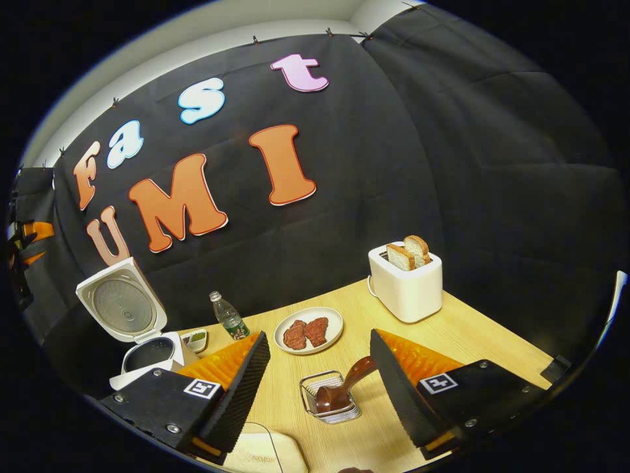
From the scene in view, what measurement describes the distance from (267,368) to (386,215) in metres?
0.703

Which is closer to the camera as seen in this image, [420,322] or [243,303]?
[420,322]

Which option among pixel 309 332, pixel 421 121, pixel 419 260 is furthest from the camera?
pixel 421 121

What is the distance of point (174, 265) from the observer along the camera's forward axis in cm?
68.2

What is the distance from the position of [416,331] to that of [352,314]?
0.212 m

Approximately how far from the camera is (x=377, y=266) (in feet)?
1.718

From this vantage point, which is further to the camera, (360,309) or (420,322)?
(360,309)

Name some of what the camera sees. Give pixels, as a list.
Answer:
- open rice cooker [139,329]

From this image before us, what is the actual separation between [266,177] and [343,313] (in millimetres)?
562

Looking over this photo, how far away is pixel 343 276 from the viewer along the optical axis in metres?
0.803

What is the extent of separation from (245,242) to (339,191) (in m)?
0.388

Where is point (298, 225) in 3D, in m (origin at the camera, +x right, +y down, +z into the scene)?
(-0.058, -0.043, 0.733)

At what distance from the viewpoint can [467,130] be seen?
0.496 metres

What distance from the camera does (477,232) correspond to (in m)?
0.621

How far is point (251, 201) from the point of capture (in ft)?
2.256

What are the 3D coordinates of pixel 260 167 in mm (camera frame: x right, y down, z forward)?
(-186, -268, 666)

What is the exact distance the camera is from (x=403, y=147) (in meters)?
0.710

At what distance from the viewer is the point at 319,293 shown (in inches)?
31.71
